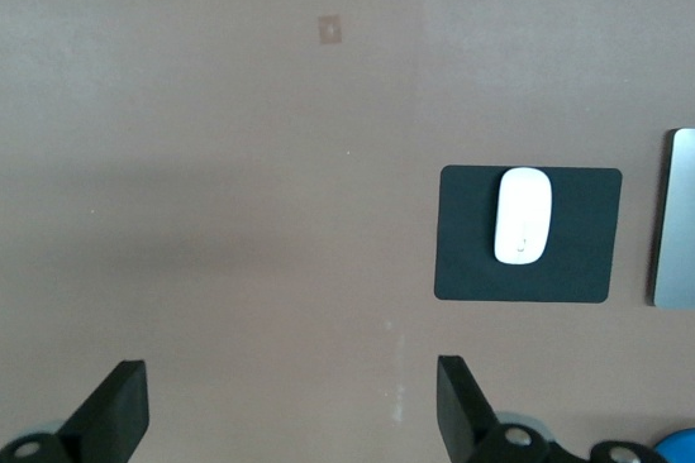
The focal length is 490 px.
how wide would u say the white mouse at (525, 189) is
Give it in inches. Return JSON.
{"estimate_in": 2.3}
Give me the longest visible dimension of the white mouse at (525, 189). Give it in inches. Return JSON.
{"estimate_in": 4.4}
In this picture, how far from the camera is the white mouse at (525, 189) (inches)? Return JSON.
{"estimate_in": 21.6}
